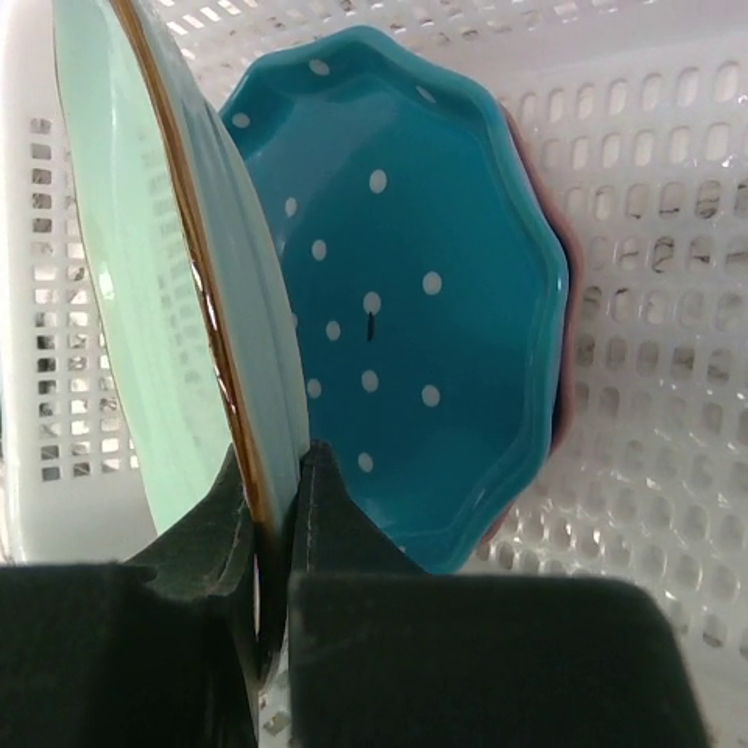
Which way, left or right, is the wrong direction to pan the camera to centre the white lattice plastic bin located at (x=658, y=109)?
left

Does the part of the white lattice plastic bin located at (x=658, y=109) fall inside the left half of the frame?
no

